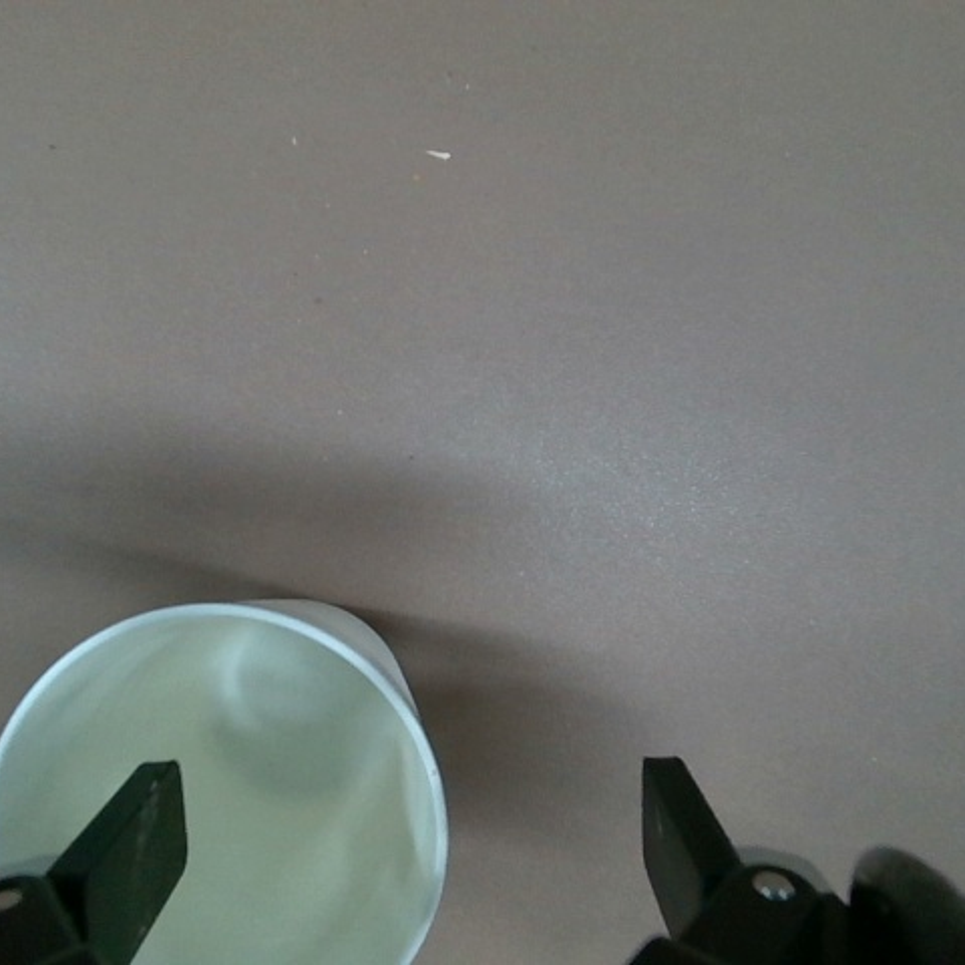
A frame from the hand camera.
Give me the side offset to the cup, measured from the fingertips.
a) right by 3.7 cm
b) left by 3.7 cm
Answer: b)
Tell me the distance from the camera to the cup.
a) 30.3 cm
b) 65.7 cm
c) 44.7 cm
d) 20.6 cm
Answer: d)
